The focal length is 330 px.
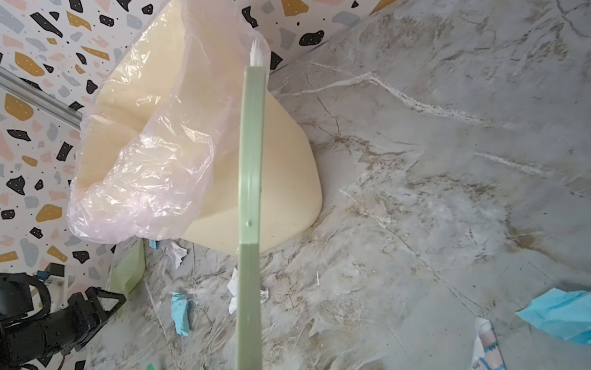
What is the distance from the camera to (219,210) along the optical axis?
373 millimetres

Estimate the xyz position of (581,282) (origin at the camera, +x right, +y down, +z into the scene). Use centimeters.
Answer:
(22.8, 7.5, 30.3)

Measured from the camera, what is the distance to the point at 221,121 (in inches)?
11.10

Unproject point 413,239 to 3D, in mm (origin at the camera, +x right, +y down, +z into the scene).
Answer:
(128, 59, 391)

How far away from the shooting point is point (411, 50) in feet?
1.646

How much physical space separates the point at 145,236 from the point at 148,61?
0.751ft

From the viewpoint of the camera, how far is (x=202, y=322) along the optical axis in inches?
20.67

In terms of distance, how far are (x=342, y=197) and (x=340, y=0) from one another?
1.084 ft

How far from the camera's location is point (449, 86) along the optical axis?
44.6cm

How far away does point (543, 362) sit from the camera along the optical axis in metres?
0.293

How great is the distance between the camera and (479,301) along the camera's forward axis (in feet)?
1.093

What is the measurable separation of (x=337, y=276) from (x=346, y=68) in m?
0.314

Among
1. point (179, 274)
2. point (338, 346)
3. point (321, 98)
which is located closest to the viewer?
point (338, 346)

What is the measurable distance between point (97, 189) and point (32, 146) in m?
0.667

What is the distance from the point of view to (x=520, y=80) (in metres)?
0.400

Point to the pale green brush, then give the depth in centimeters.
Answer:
(251, 172), 11.8 centimeters

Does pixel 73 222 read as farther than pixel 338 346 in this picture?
No

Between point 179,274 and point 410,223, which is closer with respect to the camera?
point 410,223
